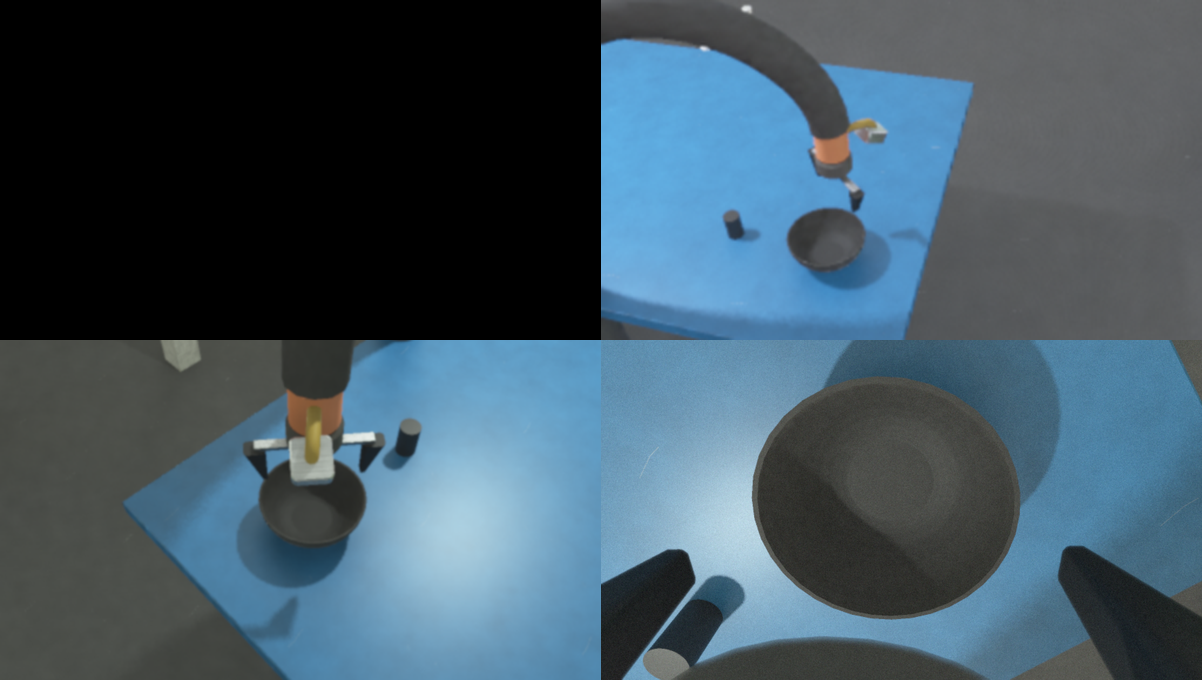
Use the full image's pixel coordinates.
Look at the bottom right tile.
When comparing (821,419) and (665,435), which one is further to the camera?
(665,435)

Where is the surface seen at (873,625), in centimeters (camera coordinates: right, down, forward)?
(-2.3, 9.4, 31.3)

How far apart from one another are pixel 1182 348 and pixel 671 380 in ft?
4.29

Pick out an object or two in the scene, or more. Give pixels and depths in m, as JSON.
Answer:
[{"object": "cylinder", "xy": [683, 640], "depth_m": 0.271}, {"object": "bowl", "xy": [886, 498], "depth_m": 0.259}]

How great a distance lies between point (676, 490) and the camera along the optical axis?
26.5 cm

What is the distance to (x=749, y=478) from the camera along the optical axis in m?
0.26

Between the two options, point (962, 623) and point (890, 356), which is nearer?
point (890, 356)

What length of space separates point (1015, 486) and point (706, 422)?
0.19 meters

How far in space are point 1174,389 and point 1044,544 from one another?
0.404ft

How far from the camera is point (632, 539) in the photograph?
0.28 meters

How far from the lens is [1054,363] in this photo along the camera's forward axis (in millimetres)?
223

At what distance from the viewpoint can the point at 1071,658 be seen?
159.0 cm

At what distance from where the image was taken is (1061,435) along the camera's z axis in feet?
0.79

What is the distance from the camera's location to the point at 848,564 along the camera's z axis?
25.9cm

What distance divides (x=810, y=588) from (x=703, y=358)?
15.1 centimetres

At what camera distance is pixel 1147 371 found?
0.735 ft

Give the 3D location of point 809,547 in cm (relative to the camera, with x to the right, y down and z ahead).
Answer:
(-5.9, 2.4, 24.7)

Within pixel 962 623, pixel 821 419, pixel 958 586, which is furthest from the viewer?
pixel 962 623
